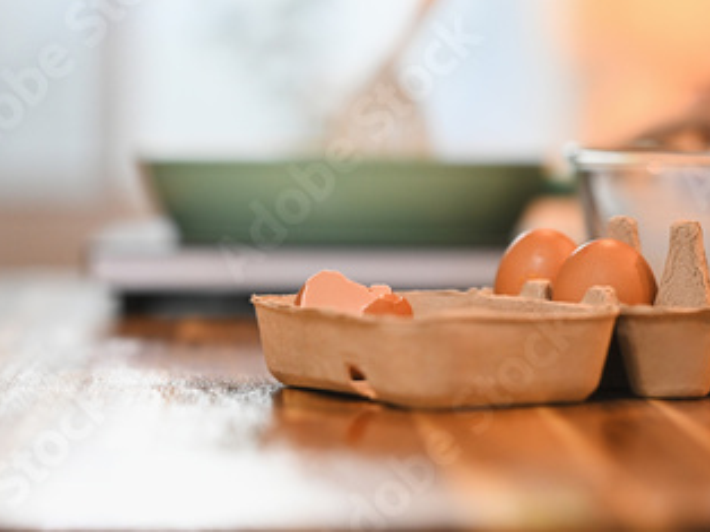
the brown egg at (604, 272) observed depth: 999 millimetres
